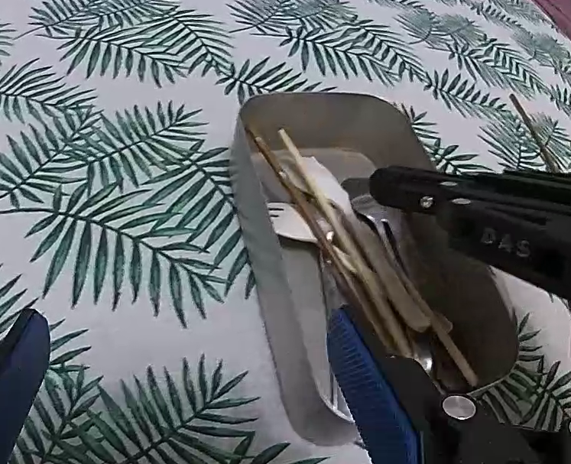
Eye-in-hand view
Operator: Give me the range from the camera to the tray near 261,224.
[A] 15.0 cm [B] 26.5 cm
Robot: [B] 26.5 cm
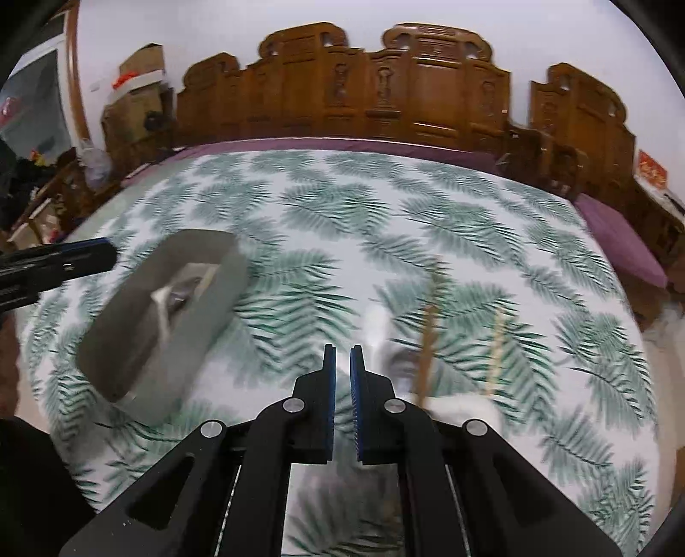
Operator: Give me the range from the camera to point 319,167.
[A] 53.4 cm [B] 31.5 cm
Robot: [A] 53.4 cm
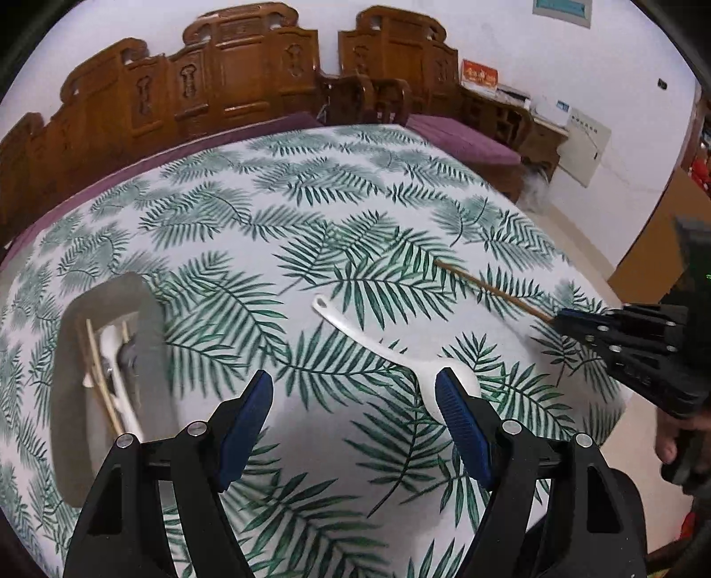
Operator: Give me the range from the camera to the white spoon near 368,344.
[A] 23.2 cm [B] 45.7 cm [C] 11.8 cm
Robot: [A] 23.2 cm
